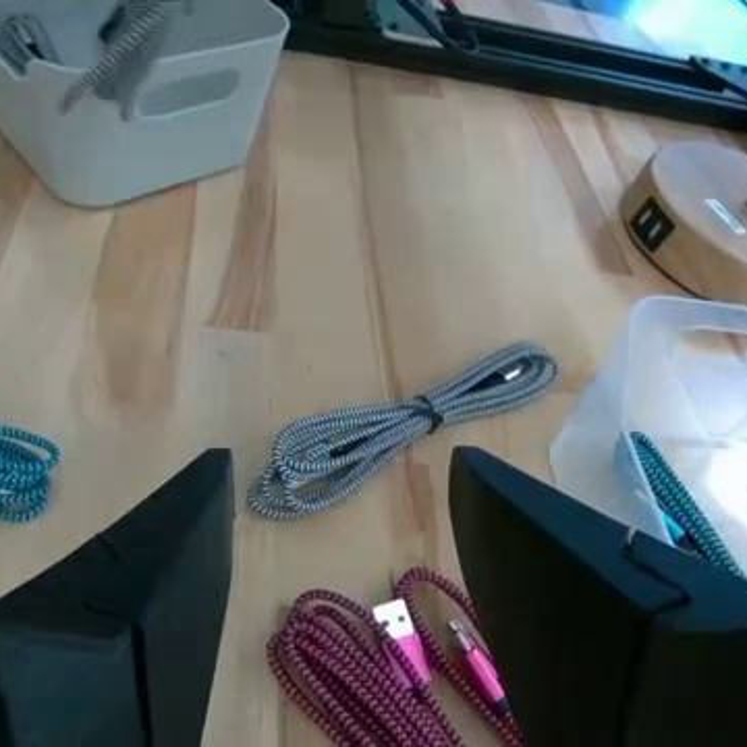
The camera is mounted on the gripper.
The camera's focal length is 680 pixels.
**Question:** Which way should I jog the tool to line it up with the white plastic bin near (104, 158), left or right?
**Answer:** left

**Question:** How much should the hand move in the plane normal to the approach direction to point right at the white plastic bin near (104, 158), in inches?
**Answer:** 4.1 to the left, then 1.5 up

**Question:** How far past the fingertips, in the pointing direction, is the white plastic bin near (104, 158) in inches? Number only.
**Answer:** 9.9

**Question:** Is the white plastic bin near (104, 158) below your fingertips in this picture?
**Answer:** no

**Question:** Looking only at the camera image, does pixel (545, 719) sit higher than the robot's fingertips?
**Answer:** no

